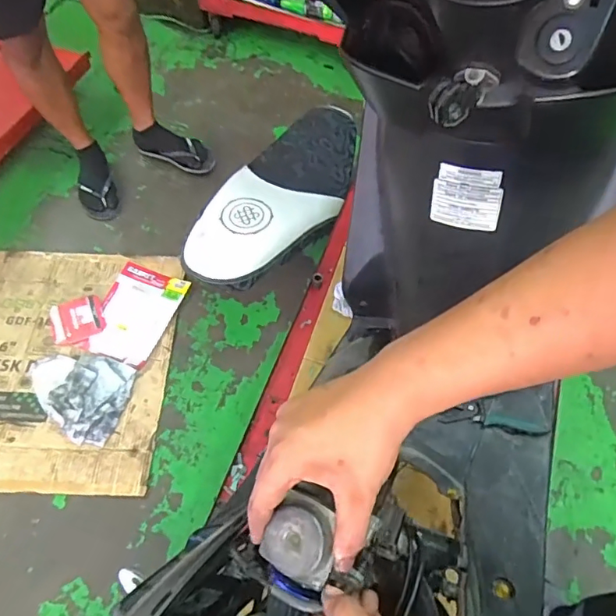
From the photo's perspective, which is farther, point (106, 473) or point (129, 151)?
point (129, 151)

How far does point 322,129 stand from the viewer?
4.684ft

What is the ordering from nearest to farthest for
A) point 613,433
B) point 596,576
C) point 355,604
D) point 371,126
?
point 355,604
point 371,126
point 596,576
point 613,433

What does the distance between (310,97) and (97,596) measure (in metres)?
1.632

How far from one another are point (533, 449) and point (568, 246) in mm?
542

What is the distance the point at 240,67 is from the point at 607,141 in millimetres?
1625

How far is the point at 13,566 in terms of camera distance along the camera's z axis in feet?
3.451

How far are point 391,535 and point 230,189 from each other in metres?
0.901

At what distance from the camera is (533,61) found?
437 millimetres

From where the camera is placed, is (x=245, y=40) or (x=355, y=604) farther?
(x=245, y=40)

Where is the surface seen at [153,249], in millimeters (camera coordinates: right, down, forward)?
(-457, -174, 1531)

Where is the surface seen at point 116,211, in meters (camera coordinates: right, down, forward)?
(-0.562, -0.282, 1.522)

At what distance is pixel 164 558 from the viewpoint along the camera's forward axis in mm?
1047

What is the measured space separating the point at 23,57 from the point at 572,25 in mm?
1313

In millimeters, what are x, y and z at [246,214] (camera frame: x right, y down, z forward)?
(-139, -213, 1175)

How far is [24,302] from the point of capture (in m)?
1.365

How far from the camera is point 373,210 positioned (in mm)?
803

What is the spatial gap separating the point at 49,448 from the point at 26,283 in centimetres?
48.2

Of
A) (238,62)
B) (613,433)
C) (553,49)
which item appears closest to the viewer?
(553,49)

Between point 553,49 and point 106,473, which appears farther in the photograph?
point 106,473

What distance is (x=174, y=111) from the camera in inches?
67.86

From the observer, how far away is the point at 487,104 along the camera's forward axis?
48.3cm

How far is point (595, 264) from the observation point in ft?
1.041
